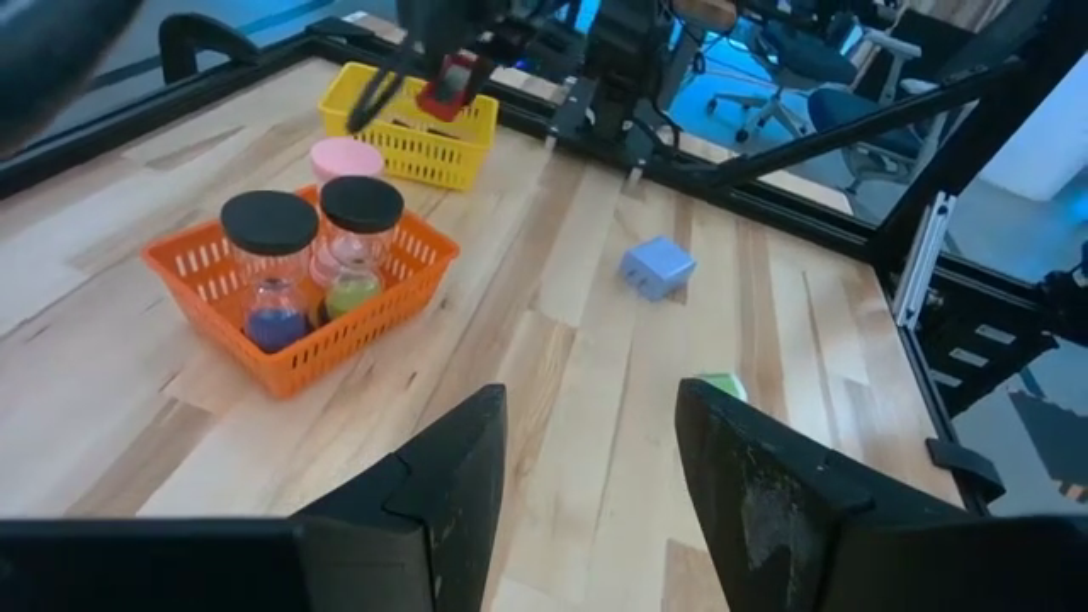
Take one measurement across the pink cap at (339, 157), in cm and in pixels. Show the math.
Physical size ~ 4.3 cm
Endpoints: (312, 161), (381, 153)
Size in the image = sqrt((381 - 312)**2 + (161 - 153)**2) = 69 px
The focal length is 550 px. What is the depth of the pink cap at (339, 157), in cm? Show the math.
Depth = focal length * physical size / size in the image = 550 * 4.3 / 69 = 34.3 cm
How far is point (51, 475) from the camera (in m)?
0.261
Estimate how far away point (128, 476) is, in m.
0.269
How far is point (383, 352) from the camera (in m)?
0.367
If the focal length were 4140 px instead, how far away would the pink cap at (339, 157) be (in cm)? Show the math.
Depth = focal length * physical size / size in the image = 4140 * 4.3 / 69 = 258.0 cm
